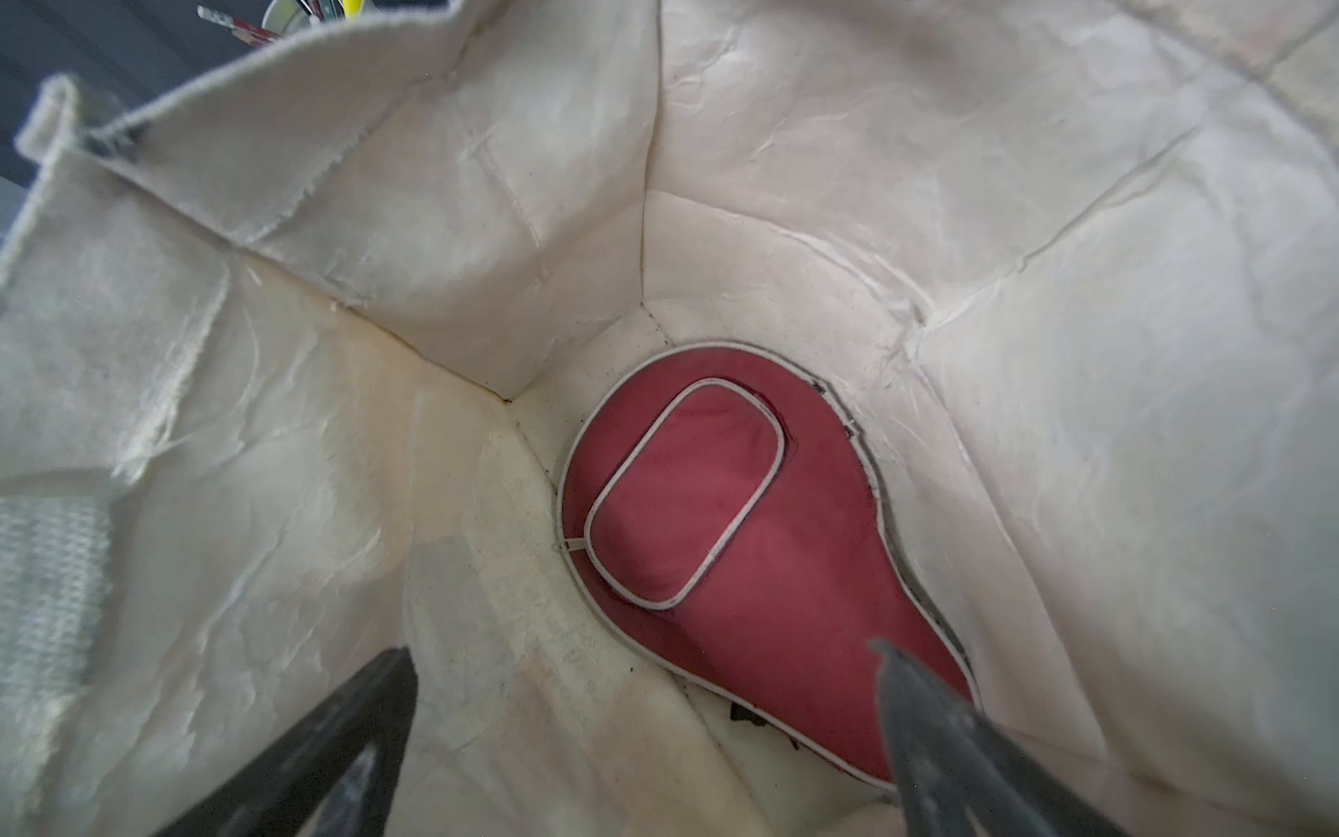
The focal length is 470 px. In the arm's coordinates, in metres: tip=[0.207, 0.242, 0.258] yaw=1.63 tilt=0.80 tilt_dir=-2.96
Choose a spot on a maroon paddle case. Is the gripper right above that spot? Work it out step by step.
Maroon paddle case: at (724, 536)
Spot straight below the gripper: (695, 616)
Error right in the image ≈ 0.020 m
Error up in the image ≈ 0.044 m
Image right, in the arm's axes = (cos(yaw), sin(yaw)) = (cos(1.63), sin(1.63)) = (-0.059, 0.998)
Image up, in the arm's axes = (-sin(yaw), cos(yaw)) = (-0.998, -0.059)
Move = error right * image right + error up * image up = 0.020 * (-0.059, 0.998) + 0.044 * (-0.998, -0.059) = (-0.045, 0.017) m
Goal = tip + move = (0.207, 0.242) + (-0.045, 0.017) = (0.162, 0.259) m
Length of the move = sqrt((-0.045)^2 + 0.017^2) = 0.048 m
Lined up (within 0.02 m)? 0.048 >= 0.02, so no
